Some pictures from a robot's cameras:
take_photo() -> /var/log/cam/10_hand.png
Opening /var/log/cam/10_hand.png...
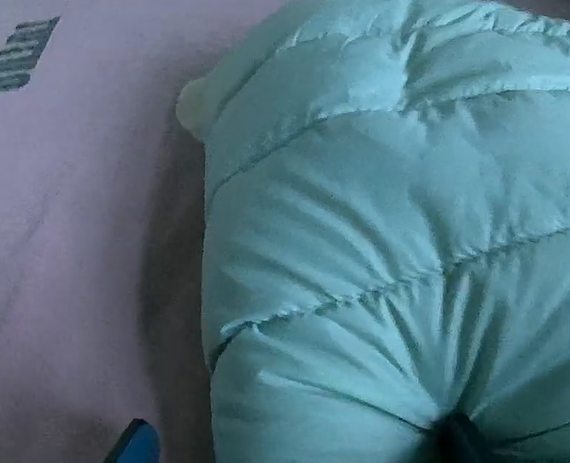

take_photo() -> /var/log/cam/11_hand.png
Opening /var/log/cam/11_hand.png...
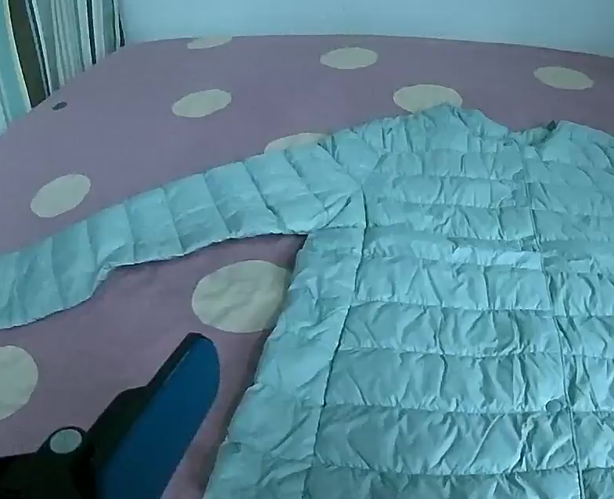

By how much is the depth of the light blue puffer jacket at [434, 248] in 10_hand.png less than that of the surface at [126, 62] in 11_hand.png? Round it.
93 centimetres
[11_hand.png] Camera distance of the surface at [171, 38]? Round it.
111 centimetres
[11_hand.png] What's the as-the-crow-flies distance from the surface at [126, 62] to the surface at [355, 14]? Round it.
54 centimetres
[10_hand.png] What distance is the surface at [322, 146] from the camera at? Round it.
11 centimetres
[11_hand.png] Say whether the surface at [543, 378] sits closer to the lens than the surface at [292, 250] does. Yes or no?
yes
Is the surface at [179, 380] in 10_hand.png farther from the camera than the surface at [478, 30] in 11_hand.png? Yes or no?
no
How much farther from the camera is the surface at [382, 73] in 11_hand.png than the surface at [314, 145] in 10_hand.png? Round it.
69 centimetres
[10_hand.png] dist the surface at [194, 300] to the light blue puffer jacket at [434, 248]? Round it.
10 centimetres
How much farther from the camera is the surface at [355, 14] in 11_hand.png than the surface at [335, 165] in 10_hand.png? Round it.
84 centimetres
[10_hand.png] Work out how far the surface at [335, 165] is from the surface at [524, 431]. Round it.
8 centimetres
